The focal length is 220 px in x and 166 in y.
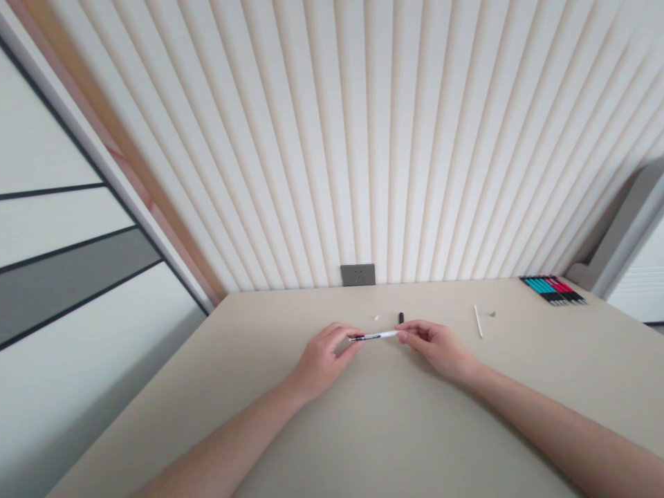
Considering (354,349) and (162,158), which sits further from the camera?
(162,158)

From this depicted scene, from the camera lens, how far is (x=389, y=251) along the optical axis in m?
1.357

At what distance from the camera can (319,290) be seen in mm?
616

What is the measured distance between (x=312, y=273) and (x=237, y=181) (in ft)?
1.035

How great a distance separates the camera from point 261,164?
42.4 cm

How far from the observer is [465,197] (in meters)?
1.073

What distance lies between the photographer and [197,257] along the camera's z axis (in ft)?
1.990

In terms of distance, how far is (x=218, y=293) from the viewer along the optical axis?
0.677 meters

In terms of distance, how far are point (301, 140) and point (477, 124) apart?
94.1 centimetres

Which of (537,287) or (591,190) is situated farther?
(537,287)

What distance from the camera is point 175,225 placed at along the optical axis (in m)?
0.543

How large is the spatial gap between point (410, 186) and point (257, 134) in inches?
34.74

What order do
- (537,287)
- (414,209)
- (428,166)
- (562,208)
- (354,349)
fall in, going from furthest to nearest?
1. (414,209)
2. (428,166)
3. (537,287)
4. (562,208)
5. (354,349)

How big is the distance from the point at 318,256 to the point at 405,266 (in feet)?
3.341

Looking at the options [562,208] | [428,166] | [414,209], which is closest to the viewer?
[562,208]

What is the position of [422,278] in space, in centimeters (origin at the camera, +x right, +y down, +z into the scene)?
(64.0, 27.7, 146.9)

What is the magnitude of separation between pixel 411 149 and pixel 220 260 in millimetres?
977

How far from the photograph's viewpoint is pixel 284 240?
1.755ft

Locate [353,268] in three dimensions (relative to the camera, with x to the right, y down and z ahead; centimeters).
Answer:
(5.8, 6.6, 56.3)

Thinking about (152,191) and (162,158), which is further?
(152,191)

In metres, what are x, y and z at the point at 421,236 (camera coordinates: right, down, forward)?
(0.540, -0.097, 1.250)

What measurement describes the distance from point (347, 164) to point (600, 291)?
1082 mm

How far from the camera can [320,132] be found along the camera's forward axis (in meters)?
0.376
